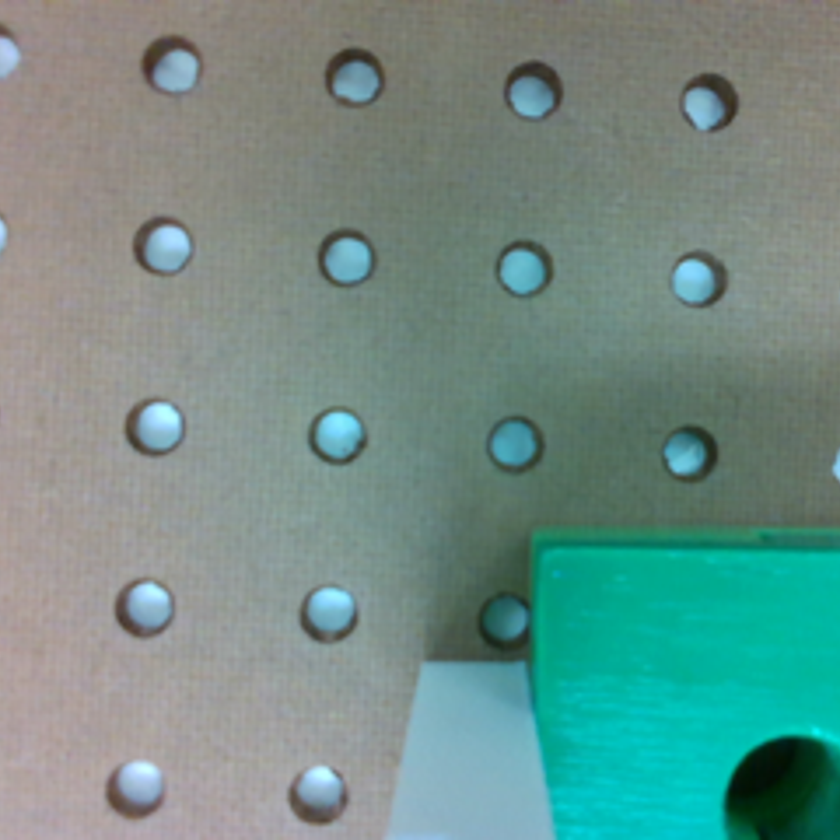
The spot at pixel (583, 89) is 0 millimetres above the table.
